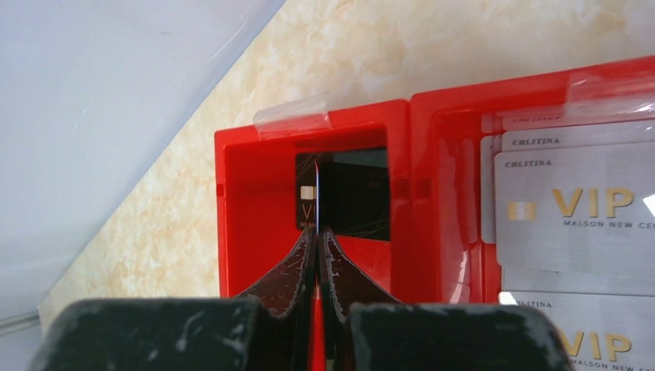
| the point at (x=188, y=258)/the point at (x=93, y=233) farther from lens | The point at (x=93, y=233) |
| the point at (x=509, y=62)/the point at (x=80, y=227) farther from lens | The point at (x=80, y=227) |
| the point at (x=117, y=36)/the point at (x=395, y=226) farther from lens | The point at (x=117, y=36) |
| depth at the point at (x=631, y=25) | 14.6 cm |
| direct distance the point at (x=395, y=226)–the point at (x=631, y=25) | 14.0 cm |
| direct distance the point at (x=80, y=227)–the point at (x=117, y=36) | 36.8 cm |
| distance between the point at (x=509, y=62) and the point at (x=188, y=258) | 34.3 cm |
